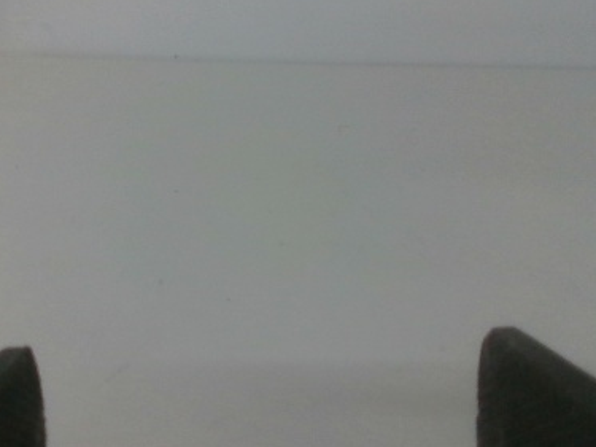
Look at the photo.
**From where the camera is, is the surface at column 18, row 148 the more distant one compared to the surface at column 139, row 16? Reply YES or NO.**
NO

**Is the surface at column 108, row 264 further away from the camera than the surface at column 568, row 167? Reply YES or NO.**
NO

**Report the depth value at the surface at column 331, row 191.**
45.1 centimeters

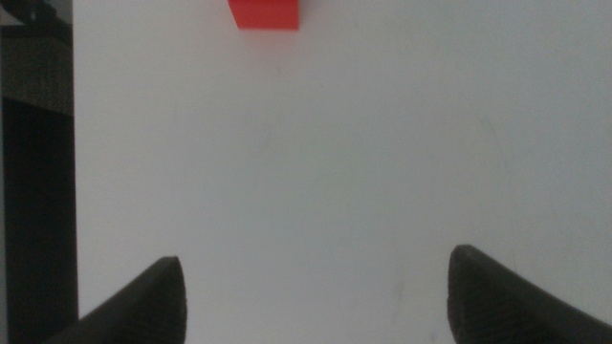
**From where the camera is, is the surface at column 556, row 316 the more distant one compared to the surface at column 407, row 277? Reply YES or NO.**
NO

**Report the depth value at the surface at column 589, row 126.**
35.0 centimeters

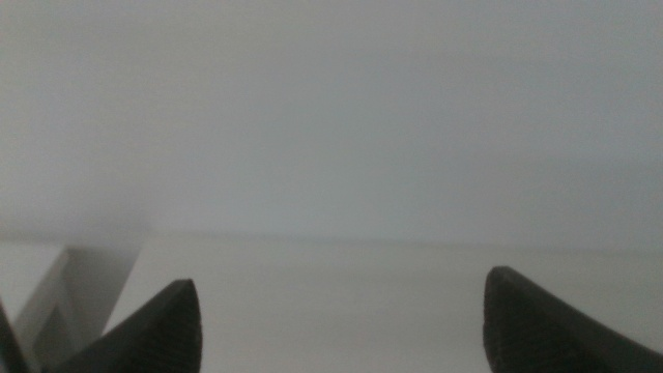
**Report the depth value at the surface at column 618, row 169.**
65.8 centimeters

